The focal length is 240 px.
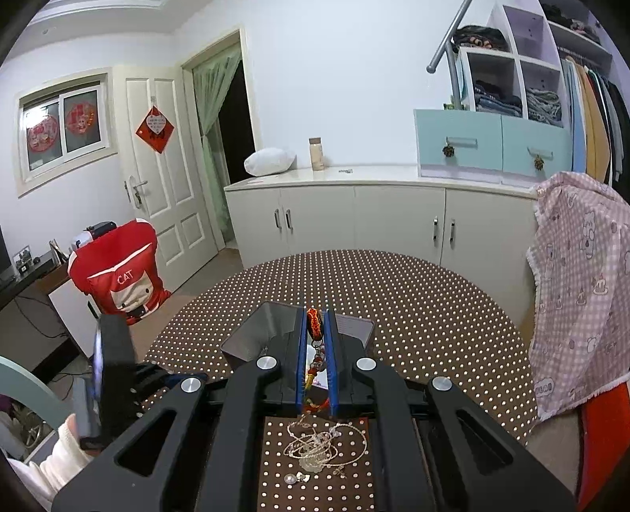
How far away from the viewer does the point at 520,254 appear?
0.738 meters

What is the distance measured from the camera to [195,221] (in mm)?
2068

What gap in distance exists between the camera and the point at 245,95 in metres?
1.787

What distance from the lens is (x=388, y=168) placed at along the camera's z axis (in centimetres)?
119.0

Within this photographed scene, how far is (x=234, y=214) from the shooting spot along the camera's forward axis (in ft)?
4.437

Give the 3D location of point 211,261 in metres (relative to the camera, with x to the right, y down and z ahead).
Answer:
(-1.000, 0.057, 2.226)

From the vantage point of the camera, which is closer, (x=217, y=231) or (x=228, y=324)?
(x=228, y=324)

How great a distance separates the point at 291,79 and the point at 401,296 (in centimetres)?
153.0

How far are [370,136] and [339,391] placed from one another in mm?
1422

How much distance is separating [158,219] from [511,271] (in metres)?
2.259

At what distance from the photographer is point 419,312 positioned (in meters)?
0.335

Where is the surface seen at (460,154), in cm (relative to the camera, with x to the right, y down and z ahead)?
(57.8, -40.4, 79.2)

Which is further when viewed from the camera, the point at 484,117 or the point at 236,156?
the point at 236,156

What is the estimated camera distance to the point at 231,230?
2.538m

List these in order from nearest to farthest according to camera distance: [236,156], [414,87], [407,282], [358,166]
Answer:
1. [407,282]
2. [414,87]
3. [358,166]
4. [236,156]

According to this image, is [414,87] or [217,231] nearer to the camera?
[414,87]

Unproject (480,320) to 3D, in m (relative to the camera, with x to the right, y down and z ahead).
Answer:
(0.239, 0.093, 0.288)

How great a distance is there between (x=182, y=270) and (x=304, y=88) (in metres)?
1.729

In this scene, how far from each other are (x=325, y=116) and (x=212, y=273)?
1.539 meters

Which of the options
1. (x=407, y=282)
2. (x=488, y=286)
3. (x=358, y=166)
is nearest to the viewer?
(x=407, y=282)

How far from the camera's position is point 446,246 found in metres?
0.896

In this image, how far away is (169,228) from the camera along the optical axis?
176.4cm

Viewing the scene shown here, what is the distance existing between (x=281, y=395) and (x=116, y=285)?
1.054 meters
